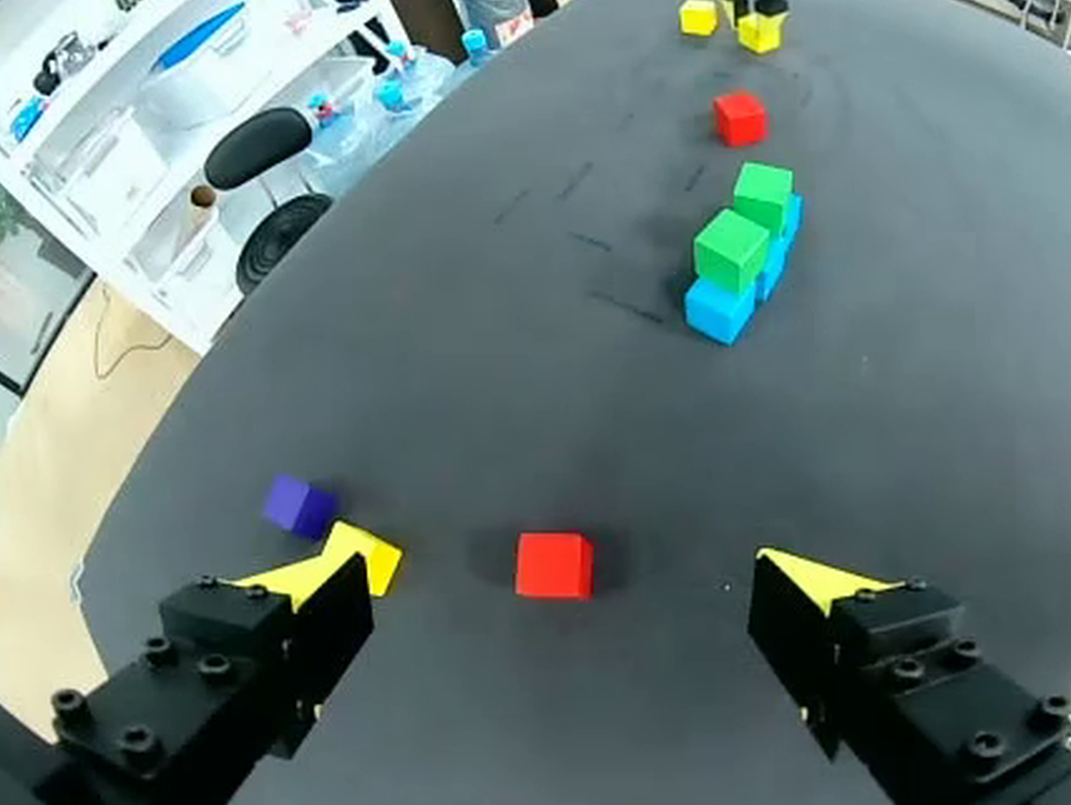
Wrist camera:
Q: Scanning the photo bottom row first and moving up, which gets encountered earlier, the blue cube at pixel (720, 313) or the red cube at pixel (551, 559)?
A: the red cube
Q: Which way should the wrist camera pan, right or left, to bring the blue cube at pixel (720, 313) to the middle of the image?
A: right
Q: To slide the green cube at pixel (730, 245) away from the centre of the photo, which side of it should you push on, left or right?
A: left
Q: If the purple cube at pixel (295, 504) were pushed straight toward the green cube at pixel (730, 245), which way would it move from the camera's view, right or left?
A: right
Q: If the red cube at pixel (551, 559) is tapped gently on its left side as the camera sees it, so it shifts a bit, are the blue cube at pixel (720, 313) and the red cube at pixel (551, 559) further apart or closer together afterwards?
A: closer together
